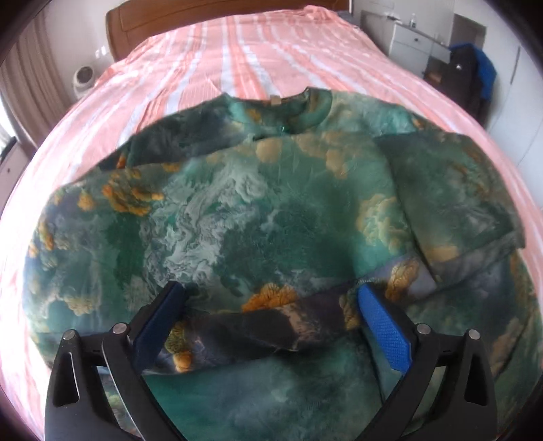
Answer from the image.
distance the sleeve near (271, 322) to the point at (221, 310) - 2.7 centimeters
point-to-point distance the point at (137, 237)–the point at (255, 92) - 35.1 centimeters
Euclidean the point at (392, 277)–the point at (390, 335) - 4.4 centimeters
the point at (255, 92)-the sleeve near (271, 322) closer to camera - The sleeve near (271, 322)
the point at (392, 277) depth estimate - 10.5 centimeters
